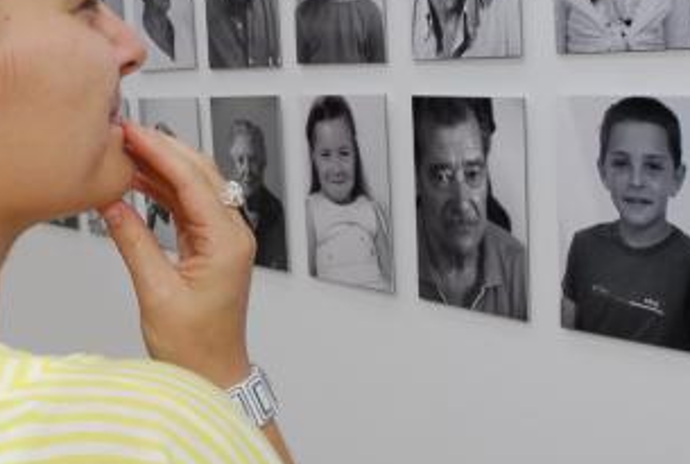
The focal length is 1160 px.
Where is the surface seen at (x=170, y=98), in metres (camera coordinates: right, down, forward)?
(-0.46, -0.35, 3.00)

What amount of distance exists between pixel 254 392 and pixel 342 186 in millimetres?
1212

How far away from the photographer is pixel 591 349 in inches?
82.6

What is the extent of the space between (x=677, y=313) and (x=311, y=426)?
1106 millimetres

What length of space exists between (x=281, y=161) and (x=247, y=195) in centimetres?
17

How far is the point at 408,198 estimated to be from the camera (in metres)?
2.38

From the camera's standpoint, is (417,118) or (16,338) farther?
(16,338)

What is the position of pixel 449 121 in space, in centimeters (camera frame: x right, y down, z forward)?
(20, -21, 222)

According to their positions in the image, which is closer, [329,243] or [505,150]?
[505,150]

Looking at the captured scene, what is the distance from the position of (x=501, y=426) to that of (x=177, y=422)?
59.8 inches

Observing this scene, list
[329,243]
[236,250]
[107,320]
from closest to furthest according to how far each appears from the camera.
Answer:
[236,250], [329,243], [107,320]

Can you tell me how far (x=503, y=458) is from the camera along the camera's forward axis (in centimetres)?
231

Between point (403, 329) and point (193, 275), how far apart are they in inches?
44.0

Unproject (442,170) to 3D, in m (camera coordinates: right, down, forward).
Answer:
(0.19, -0.12, 2.27)

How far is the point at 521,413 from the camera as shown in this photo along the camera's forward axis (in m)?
2.25

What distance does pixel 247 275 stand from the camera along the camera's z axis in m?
1.44

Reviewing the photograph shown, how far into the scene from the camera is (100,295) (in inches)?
141

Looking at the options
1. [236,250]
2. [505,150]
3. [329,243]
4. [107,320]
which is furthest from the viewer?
[107,320]

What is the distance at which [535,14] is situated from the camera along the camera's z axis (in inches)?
79.4

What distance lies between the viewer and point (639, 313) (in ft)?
6.49

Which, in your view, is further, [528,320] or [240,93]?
[240,93]

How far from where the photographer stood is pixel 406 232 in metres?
2.41

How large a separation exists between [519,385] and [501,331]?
11 centimetres
